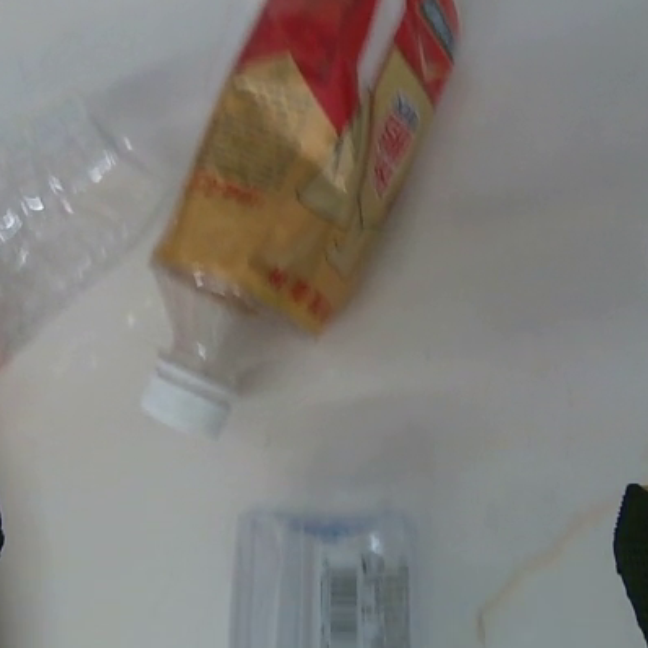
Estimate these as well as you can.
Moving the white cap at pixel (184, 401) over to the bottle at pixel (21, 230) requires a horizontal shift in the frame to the left.
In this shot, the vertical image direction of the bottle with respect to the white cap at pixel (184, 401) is up.
